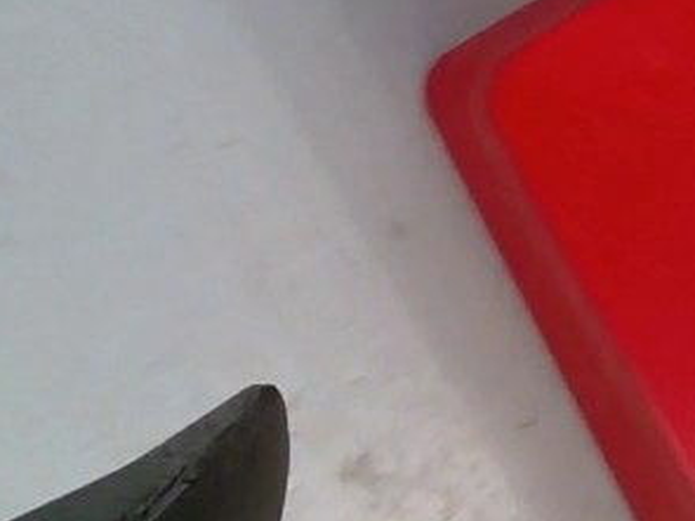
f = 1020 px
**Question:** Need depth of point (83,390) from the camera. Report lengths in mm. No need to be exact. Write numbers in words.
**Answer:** Two hundred sixty-eight millimetres.

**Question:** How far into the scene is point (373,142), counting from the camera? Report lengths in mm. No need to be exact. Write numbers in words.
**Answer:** Two hundred eighty-five millimetres.

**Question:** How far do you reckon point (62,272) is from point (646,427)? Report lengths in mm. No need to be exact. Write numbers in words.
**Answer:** One hundred fifty-one millimetres.

